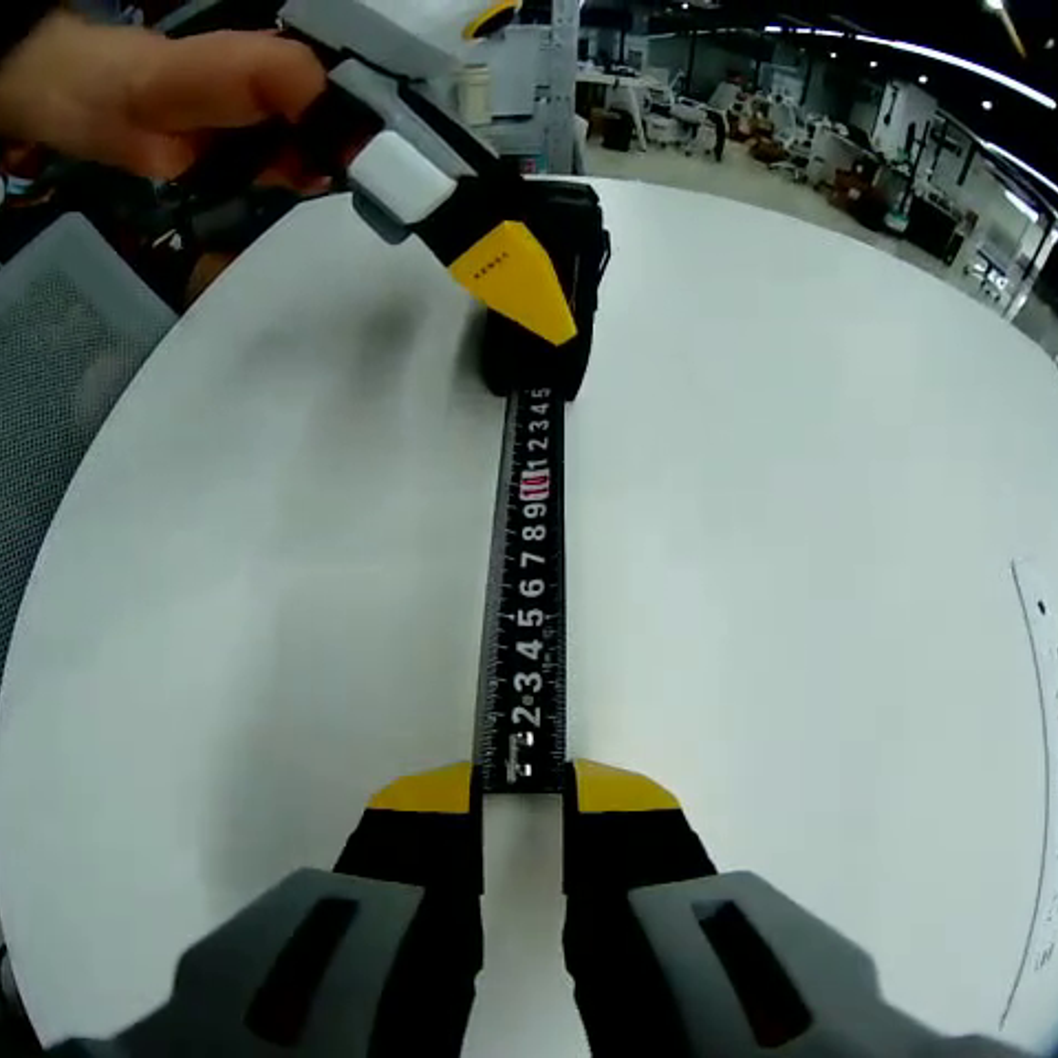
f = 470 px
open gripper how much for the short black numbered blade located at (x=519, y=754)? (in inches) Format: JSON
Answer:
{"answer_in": 0.8}
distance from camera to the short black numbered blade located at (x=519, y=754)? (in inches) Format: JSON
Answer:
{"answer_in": 4.4}
